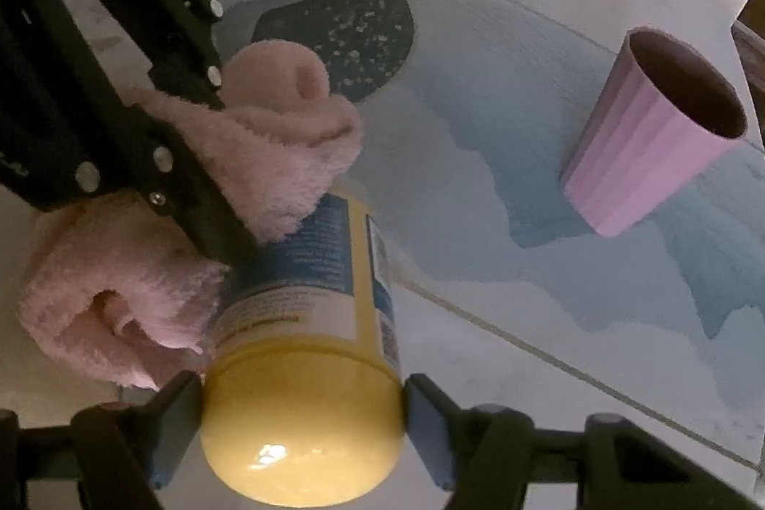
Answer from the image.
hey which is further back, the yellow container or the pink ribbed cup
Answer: The pink ribbed cup.
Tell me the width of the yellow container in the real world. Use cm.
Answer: 4.9 centimeters.
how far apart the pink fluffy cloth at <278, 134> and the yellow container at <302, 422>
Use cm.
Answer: 8.5 centimeters.
